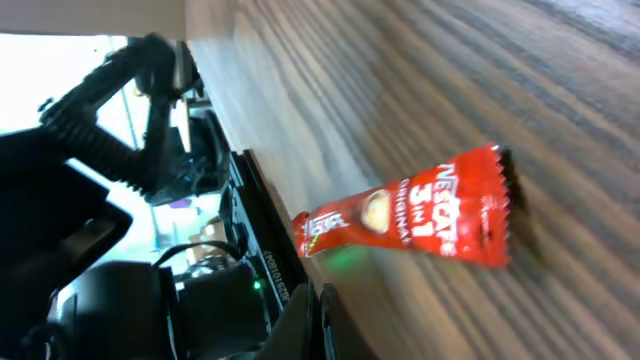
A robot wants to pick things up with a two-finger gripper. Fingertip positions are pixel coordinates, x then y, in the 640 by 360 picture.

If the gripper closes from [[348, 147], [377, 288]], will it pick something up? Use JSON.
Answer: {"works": true}

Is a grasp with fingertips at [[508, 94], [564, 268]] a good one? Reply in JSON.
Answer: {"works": false, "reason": "slips"}

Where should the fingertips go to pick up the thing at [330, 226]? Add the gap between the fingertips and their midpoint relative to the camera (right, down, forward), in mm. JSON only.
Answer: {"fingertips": [[354, 171], [380, 265]], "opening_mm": 46, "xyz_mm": [24, 18, 154]}

